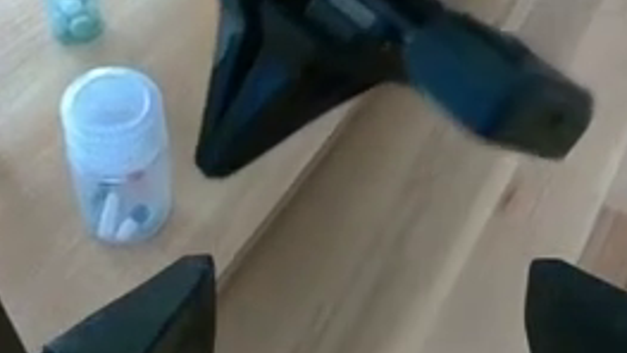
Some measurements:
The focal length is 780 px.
Suppose someone pokes the white cap near (110, 103) so it slides right in the picture; does it go away from the centre or toward the centre of the frame?
toward the centre

Is the white cap near (110, 103) most distant from the left or right edge of the photo?
right

